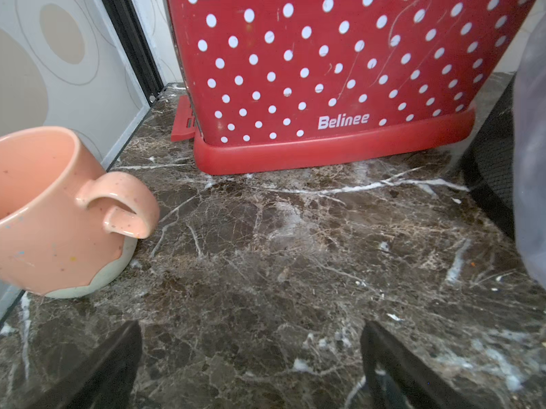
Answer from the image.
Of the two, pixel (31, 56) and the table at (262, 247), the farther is pixel (31, 56).
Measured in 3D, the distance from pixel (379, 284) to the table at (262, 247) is 9 cm.
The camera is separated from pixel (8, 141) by 14 cm.
